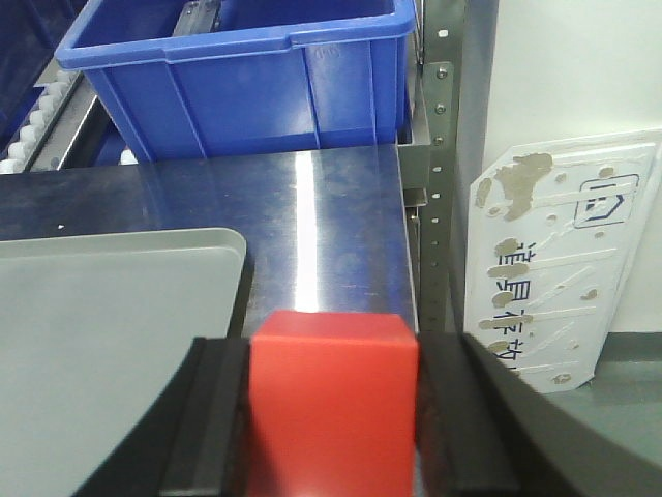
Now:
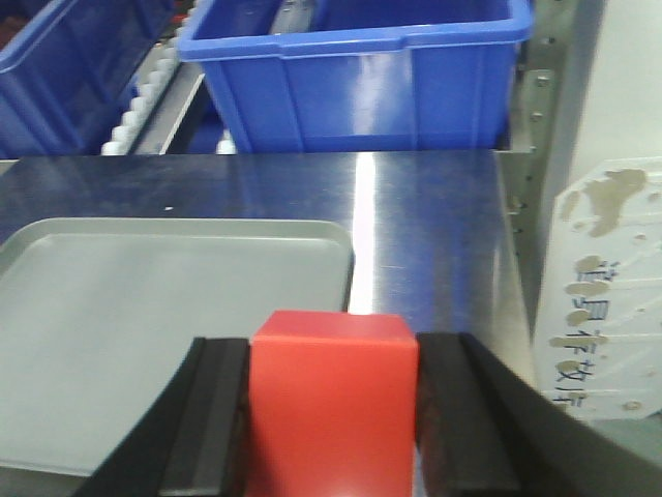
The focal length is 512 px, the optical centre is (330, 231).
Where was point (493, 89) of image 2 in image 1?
[386, 84]
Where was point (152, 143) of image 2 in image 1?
[49, 158]
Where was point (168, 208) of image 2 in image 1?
[60, 226]
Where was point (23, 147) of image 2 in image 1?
out of view
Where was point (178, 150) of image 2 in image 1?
[78, 164]
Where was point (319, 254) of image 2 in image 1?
[217, 262]
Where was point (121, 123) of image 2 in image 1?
[18, 139]
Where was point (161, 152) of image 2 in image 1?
[58, 167]
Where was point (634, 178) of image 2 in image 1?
[541, 162]
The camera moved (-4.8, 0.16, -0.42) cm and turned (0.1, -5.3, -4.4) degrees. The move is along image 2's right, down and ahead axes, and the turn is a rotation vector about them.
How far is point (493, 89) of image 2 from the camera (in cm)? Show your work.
In image 1: (386, 84)
Lens distortion: small
Corrected for the turn = (386, 84) rotated by (-0.1, 5.3, 4.4) degrees = (446, 89)
Disparity in x = 446 - 493 = -47 px
Pixels from centre = 446 - 330 = 116 px
Depth = (focal length × move right - pixels from centre × move ahead) / disparity = (512 × (-4.8) - 116 × (-0.42)) / (-47) = (-2457.6 - (-48.72)) / (-47) = -2408.88 / (-47) = 51.3 cm
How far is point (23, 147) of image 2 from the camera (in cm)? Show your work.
In image 1: out of view, so can't triangulate
Depth by eye ≈ 62.7 cm
